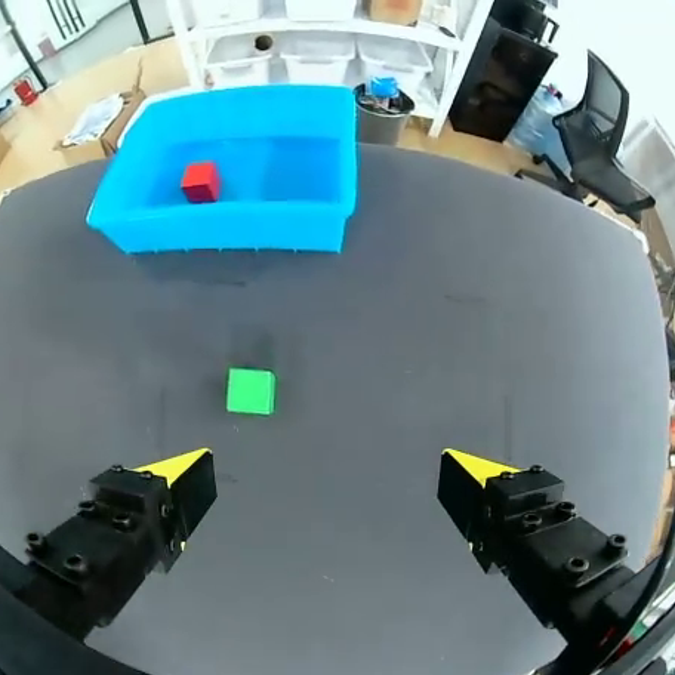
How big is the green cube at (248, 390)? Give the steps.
Real size ≈ 3.4 cm
Edge pixels: (226, 389), (275, 393)
Size in the image = √((275 - 226)² + (393 - 389)²) = 49 px
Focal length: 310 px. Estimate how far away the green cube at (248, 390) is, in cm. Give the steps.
Depth = focal length × real size / size in the image = 310 × 3.4 / 49 = 21.5 cm
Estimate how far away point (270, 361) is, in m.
0.239
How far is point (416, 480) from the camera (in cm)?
22.8
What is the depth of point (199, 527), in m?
0.207
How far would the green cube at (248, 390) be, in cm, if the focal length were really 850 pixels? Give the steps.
Depth = focal length × real size / size in the image = 850 × 3.4 / 49 = 59.0 cm
